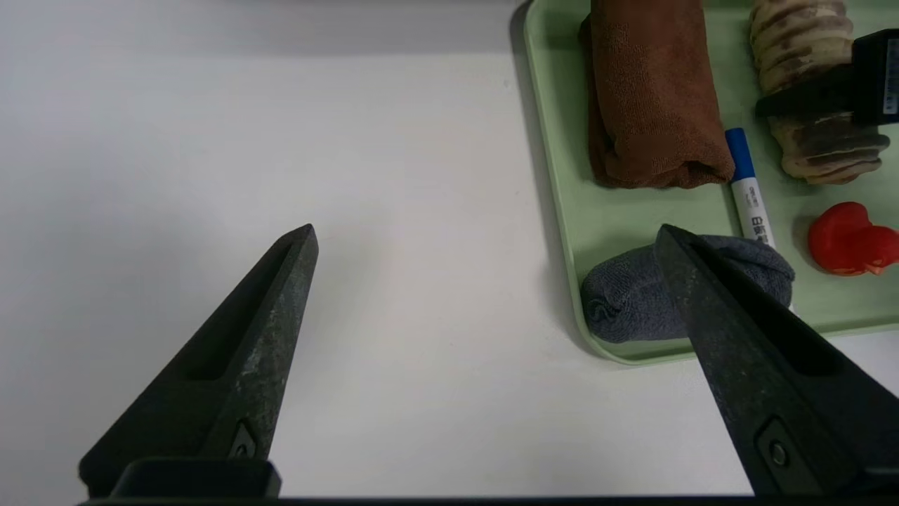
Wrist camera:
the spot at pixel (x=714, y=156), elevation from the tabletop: 5.0 cm
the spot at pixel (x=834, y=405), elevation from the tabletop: 21.2 cm
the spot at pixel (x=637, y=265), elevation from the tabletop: 4.8 cm
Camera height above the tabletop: 27.4 cm
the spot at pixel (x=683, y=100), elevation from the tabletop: 5.4 cm
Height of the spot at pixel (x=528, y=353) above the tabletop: 0.0 cm
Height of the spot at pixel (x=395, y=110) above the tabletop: 0.0 cm
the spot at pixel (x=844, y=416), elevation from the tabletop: 21.3 cm
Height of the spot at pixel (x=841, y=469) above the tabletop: 21.5 cm
